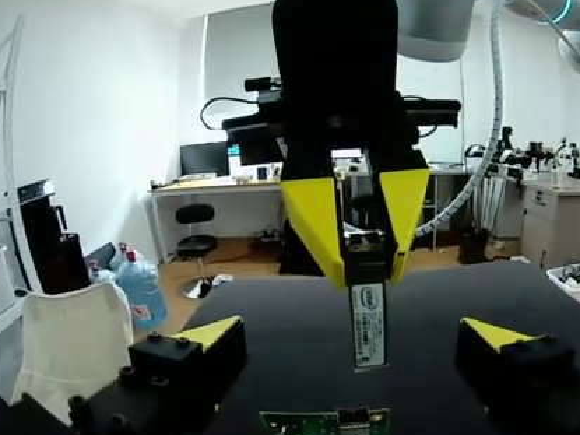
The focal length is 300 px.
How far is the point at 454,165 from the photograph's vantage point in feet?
7.658

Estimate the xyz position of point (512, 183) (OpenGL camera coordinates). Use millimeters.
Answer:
(1701, 266, -1793)

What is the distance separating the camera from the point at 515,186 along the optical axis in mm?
1779

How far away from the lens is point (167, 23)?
8.089 ft

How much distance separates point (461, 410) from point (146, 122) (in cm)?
295.2

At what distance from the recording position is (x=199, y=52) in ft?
9.212

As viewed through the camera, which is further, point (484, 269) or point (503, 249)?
point (503, 249)

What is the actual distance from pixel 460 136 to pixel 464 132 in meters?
0.068

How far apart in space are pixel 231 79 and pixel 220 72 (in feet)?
0.547

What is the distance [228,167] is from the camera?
3.009 meters

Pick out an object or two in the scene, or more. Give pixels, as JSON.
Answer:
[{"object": "optical module", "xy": [369, 322]}]

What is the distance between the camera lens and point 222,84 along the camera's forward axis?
9.358ft

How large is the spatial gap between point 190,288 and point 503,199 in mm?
2617

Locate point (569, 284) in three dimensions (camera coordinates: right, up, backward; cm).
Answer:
(157.7, -41.1, -108.5)

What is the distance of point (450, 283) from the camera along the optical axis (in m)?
0.481

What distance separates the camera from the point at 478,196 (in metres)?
2.178

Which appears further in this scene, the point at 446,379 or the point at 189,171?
the point at 189,171
